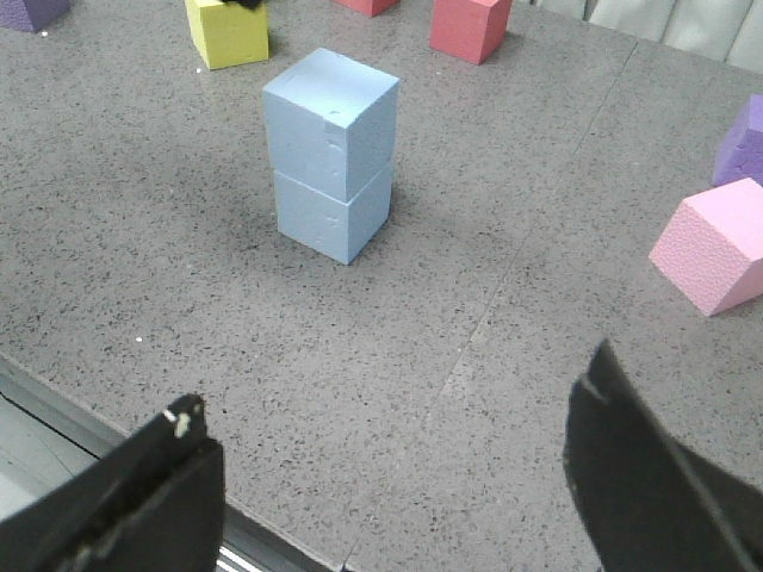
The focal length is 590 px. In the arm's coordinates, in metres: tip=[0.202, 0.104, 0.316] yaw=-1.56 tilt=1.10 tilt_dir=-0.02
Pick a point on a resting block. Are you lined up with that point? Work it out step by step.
Resting block: at (708, 250)
Where the gripper would land if lowered straight down: below the picture
Error right in the picture: about 0.220 m
Error up in the picture: about 0.218 m
Picture right, in the arm's axes = (cos(yaw), sin(yaw)) = (cos(-1.56), sin(-1.56)) = (0.011, -1.000)
Picture up, in the arm's axes = (-sin(yaw), cos(yaw)) = (1.000, 0.011)
Move = error right * picture right + error up * picture up = 0.220 * (0.011, -1.000) + 0.218 * (1.000, 0.011) = (0.220, -0.218) m
New position = tip + move = (0.202, 0.104) + (0.220, -0.218) = (0.422, -0.114) m
Length of the move = sqrt(0.220^2 + (-0.218)^2) = 0.310 m
Lined up (within 0.02 m)? 0.310 >= 0.02, so no
